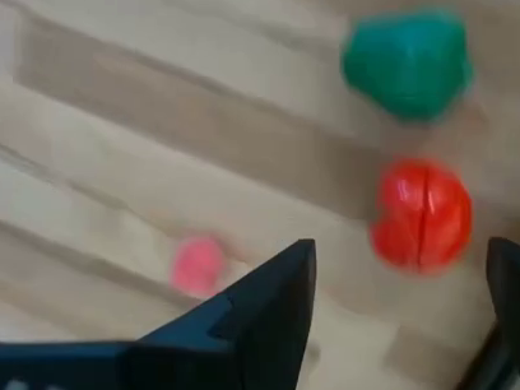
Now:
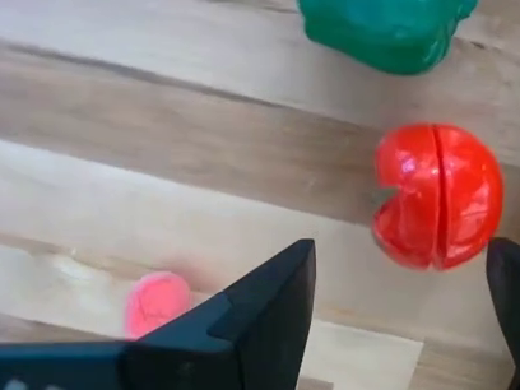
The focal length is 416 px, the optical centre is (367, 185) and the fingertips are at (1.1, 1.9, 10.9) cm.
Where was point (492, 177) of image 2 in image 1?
[464, 215]
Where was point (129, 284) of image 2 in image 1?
[176, 243]
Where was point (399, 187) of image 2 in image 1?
[394, 207]
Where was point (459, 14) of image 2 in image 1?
[458, 91]
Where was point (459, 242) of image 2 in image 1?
[431, 257]
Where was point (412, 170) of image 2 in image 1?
[405, 197]
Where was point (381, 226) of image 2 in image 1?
[375, 234]
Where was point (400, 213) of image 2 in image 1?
[391, 227]
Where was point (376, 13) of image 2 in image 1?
[396, 82]
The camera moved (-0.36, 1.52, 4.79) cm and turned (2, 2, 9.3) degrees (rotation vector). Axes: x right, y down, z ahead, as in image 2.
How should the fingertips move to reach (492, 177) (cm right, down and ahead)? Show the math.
Match in image 1: (464, 215)
Lens distortion: small
Corrected for the turn = (464, 215) rotated by (-2, -2, -9.3) degrees = (454, 214)
Disparity in x = 454 - 492 = -38 px
Pixels from centre = 454 - 367 = 87 px
Depth = (focal length * move right - pixels from centre * move ahead) / disparity = (416 * (-0.36) - 87 * 4.79) / (-38) = (-149.76 - 416.73) / (-38) = -566.49 / (-38) = 14.9 cm
Right of the camera = (x - centre x) * depth / focal length = (492 - 367) * 14.9 / 416 = 4.5 cm
Down from the camera = (y - centre y) * depth / focal length = (177 - 185) * 14.9 / 416 = -0.3 cm
From the fingertips = (right, down, depth) - fingertips = (4.5, -0.3, 14.9) - (1.1, 1.9, 10.9) = (3.4, -2.2, 4.0) cm
Is that point where the fingertips would close? no
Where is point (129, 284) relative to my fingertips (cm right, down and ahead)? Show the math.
Match in image 1: (176, 243)
Lens distortion: small
Corrected for the turn = (176, 243) rotated by (-2, -2, -9.3) degrees = (170, 291)
Disparity in x = 170 - 129 = 41 px
Pixels from centre = 170 - 367 = -197 px
Depth = (focal length * move right - pixels from centre * move ahead) / disparity = (416 * (-0.36) - (-197) * 4.79) / 41 = (-149.76 - (-943.63)) / 41 = 793.87 / 41 = 19.4 cm
Right of the camera = (x - centre x) * depth / focal length = (129 - 367) * 19.4 / 416 = -11.1 cm
Down from the camera = (y - centre y) * depth / focal length = (284 - 185) * 19.4 / 416 = 4.6 cm
From the fingertips = (right, down, depth) - fingertips = (-11.1, 4.6, 19.4) - (1.1, 1.9, 10.9) = (-12.2, 2.7, 8.5) cm
Is that point where the fingertips would close? no
